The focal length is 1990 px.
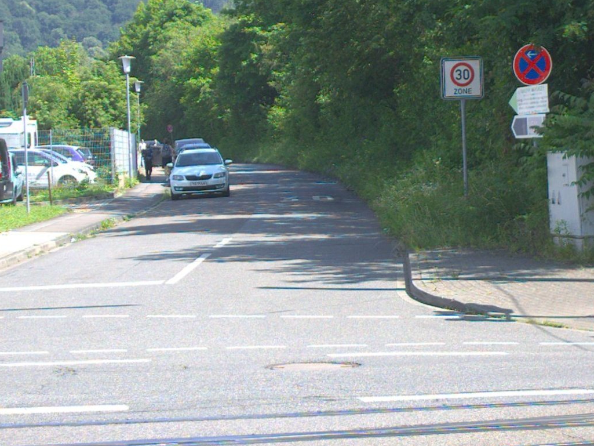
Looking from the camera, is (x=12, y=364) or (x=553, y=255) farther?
(x=553, y=255)

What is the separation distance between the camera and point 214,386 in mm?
13841

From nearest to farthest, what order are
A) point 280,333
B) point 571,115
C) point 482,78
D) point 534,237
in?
point 280,333
point 534,237
point 571,115
point 482,78

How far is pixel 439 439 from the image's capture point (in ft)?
34.1

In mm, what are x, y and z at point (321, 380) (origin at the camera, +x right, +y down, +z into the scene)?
(173, 1123, 14251)

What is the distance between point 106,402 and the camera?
12942 millimetres

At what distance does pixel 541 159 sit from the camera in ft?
85.6

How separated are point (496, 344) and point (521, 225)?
35.3 ft

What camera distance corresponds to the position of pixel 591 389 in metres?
13.1

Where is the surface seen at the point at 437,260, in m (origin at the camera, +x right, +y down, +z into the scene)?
(1.86, 0.50, 26.27)

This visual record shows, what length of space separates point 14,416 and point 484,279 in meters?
11.6

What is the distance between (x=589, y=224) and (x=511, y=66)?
9258mm

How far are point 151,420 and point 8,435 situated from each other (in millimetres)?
976

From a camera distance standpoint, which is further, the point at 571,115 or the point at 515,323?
the point at 571,115

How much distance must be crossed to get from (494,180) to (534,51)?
3835 mm

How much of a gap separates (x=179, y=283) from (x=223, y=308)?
3511mm

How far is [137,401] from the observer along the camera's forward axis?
42.4 ft

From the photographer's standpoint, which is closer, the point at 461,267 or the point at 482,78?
the point at 461,267

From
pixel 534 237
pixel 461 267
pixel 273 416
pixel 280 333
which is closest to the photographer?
pixel 273 416

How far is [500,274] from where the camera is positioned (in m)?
23.5

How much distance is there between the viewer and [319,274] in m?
25.8

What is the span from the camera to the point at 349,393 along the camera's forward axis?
13264mm

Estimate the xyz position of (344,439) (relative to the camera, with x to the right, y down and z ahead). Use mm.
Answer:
(251, 1135, 10514)
